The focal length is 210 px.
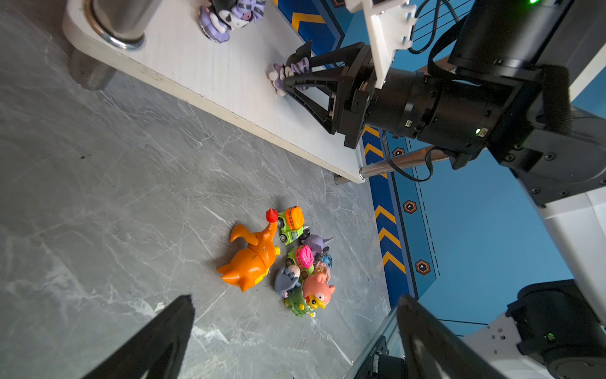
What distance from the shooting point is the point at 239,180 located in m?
0.278

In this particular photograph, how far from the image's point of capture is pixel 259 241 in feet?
0.790

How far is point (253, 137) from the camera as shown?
0.316 m

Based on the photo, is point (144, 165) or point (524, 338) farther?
point (524, 338)

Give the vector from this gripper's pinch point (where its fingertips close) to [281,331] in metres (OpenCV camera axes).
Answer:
(-0.019, 0.133, 0.193)

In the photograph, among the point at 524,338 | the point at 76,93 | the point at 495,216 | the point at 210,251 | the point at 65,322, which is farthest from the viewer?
the point at 495,216

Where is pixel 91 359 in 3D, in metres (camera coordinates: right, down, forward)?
(-0.137, 0.110, 0.143)

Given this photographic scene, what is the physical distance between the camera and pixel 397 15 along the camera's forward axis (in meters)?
0.167

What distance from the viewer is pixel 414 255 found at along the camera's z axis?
74.9 cm

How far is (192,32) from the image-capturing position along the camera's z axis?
0.182 m

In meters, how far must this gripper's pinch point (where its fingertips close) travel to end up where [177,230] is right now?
0.157

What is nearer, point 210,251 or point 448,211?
point 210,251

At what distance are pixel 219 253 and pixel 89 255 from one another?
0.107 meters

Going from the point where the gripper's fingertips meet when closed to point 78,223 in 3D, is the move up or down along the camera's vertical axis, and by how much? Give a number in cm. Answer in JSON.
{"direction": "up", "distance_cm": 2.6}

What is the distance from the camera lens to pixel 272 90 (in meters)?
0.264

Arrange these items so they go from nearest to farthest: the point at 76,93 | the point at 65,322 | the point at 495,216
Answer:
the point at 65,322 → the point at 76,93 → the point at 495,216

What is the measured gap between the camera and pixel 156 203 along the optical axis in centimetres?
19.3

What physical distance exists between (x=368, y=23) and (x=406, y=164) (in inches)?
13.15

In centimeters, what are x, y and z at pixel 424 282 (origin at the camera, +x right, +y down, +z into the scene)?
(44.1, 30.8, 72.3)

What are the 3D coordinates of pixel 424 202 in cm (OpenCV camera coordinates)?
(46.1, 5.7, 75.4)

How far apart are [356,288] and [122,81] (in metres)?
0.542

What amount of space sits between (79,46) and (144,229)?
4.93 inches

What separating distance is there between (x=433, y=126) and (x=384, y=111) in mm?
46

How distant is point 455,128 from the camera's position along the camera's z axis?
0.635ft

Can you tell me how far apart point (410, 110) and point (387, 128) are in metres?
0.026

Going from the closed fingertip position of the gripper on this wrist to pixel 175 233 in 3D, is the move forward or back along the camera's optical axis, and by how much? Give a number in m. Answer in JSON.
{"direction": "forward", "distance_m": 0.107}

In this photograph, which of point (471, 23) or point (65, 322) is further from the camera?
point (471, 23)
